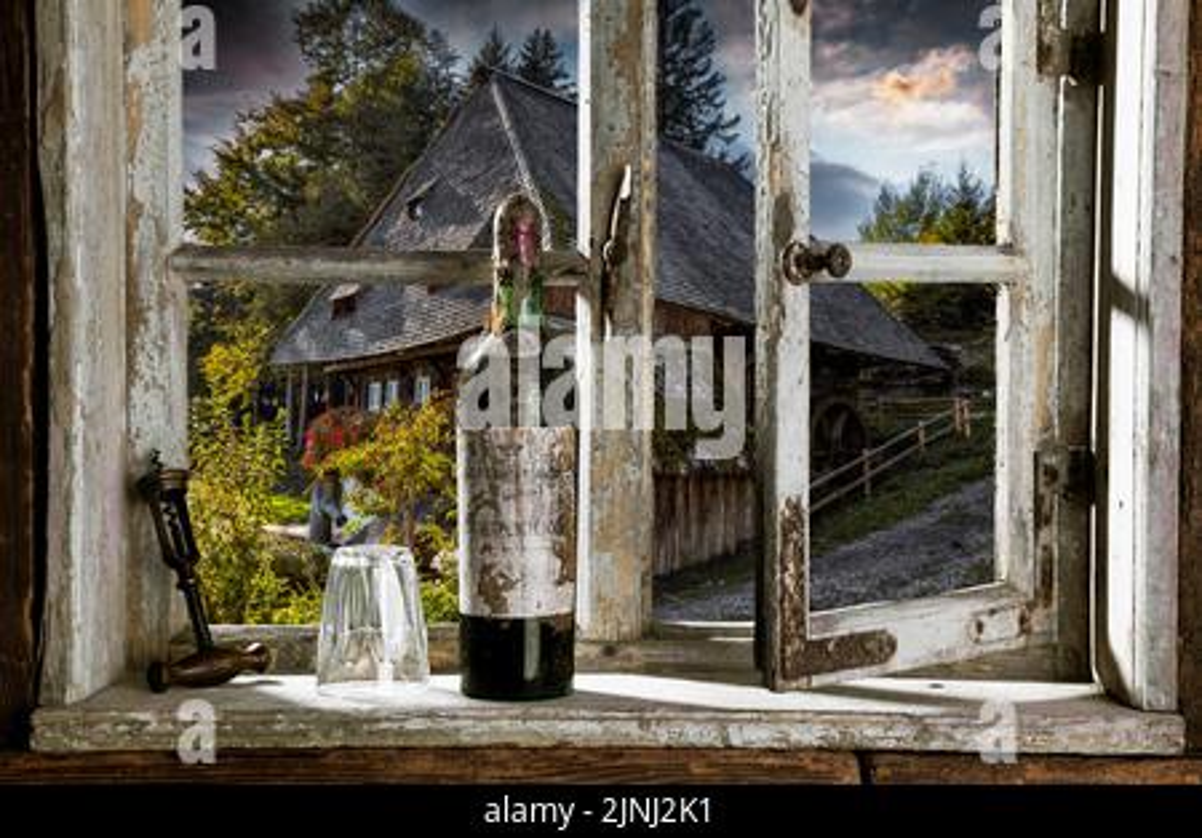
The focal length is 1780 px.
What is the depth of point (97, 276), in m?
1.07
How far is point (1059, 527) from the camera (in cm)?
113.6
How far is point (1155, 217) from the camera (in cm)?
105.7
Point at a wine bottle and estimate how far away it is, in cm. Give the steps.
Pixel: (516, 503)
Opposite edges: (516, 198), (516, 700)
Span in pixels = 700 - 198 = 502 px
Physical span: about 29.9 cm
Distance from the camera = focal length * physical span / span in pixels = 1780 * 29.9 / 502 = 106.0 cm
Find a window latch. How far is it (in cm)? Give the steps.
Pixel: (615, 238)
Opposite edges: (605, 308), (629, 166)
Span in pixels = sqrt((629 - 605)^2 + (308 - 166)^2) = 144 px
Physical span: about 9.1 cm
Distance from the camera = focal length * physical span / span in pixels = 1780 * 9.1 / 144 = 112.5 cm
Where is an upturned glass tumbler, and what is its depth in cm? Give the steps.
Pixel: (372, 625)
Opposite edges: (372, 548), (372, 695)
Span in pixels = 695 - 548 = 147 px
Physical span: about 9.0 cm
Distance from the camera = focal length * physical span / span in pixels = 1780 * 9.0 / 147 = 109.0 cm
